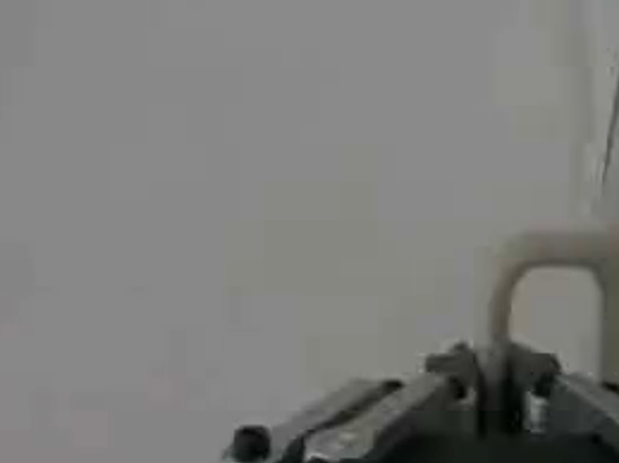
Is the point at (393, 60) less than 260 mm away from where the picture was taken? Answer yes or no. no
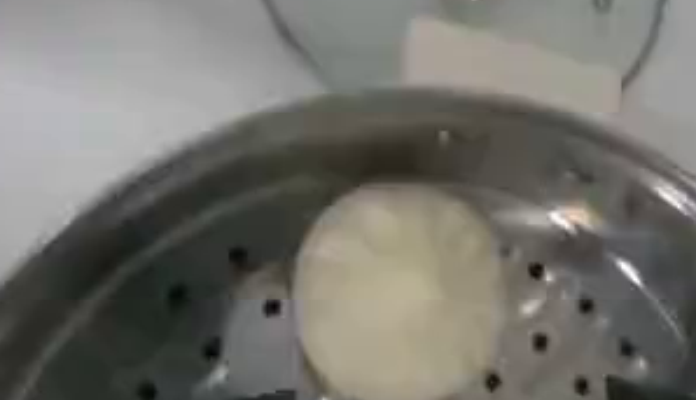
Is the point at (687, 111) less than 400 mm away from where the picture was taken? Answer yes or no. no
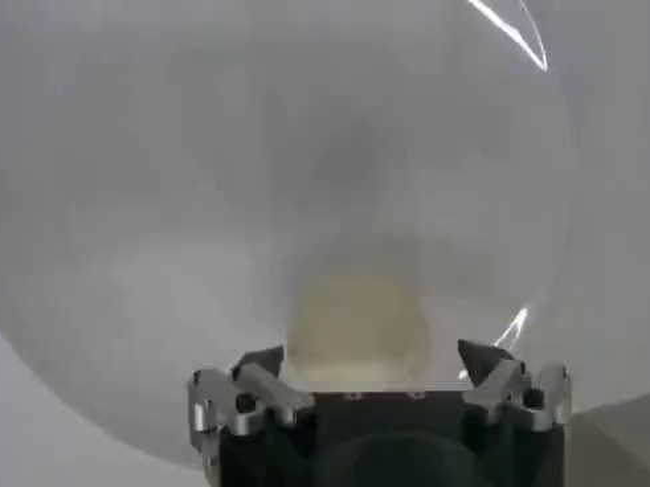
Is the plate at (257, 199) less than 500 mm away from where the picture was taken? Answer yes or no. yes
